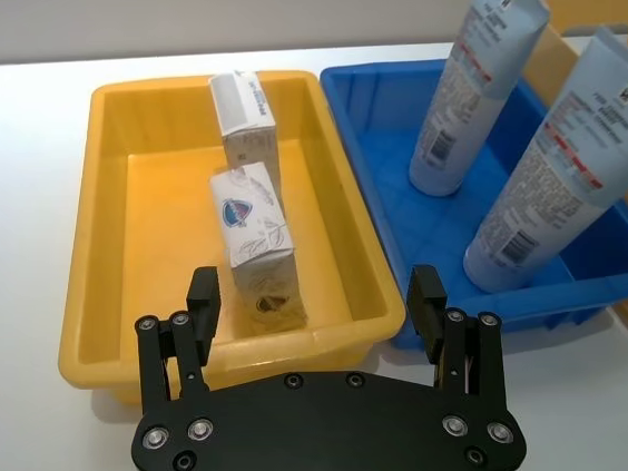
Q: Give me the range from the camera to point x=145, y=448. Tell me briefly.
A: It's roughly 102 millimetres from the lens.
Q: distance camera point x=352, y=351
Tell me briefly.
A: Somewhere near 255 millimetres.
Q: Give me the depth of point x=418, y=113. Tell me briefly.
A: That's 439 millimetres.
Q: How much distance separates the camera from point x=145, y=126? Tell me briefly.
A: Estimated at 381 millimetres.
